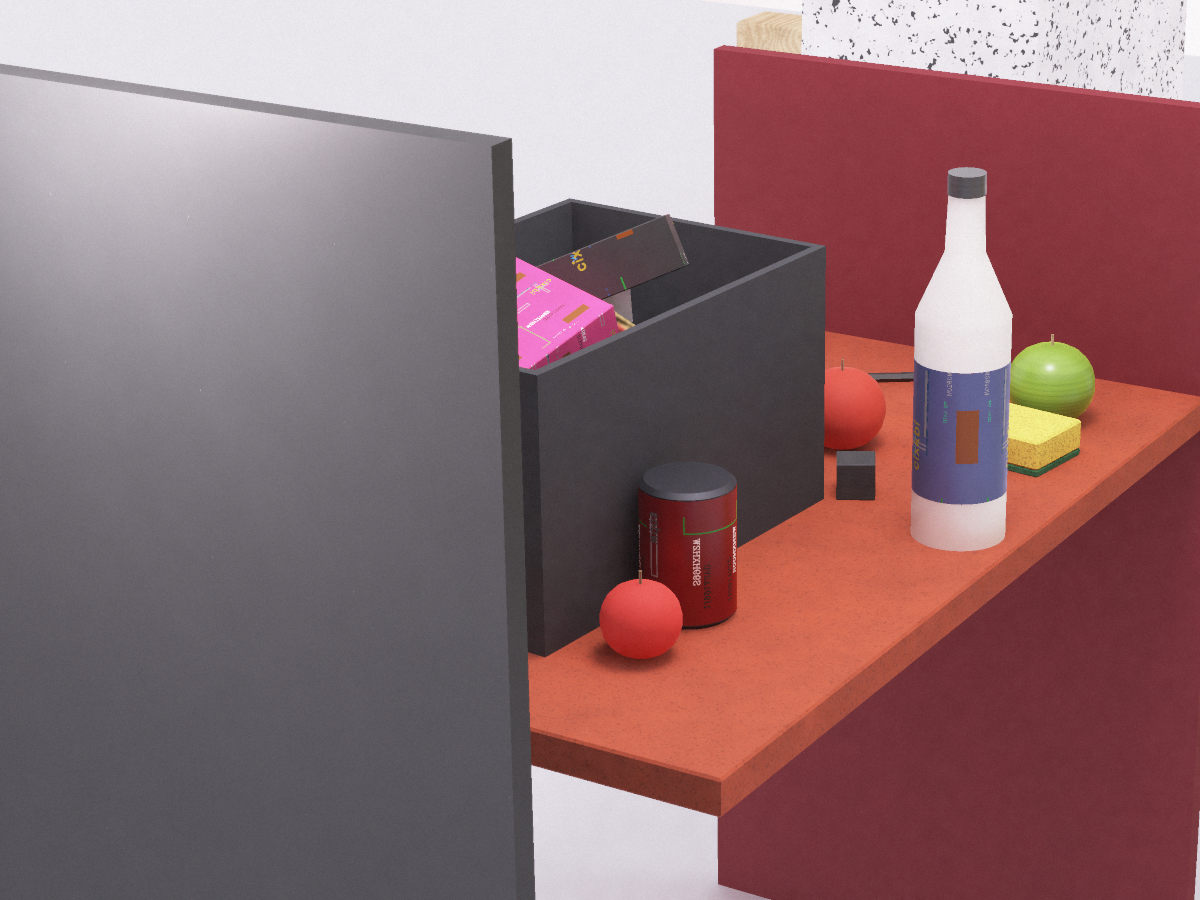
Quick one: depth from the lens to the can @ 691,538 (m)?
about 2.15 m
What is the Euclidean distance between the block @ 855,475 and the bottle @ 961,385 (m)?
about 0.18 m
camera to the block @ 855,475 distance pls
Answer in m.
about 2.41 m
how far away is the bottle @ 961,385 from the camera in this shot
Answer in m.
about 2.26 m
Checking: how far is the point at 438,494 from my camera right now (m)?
about 1.66 m
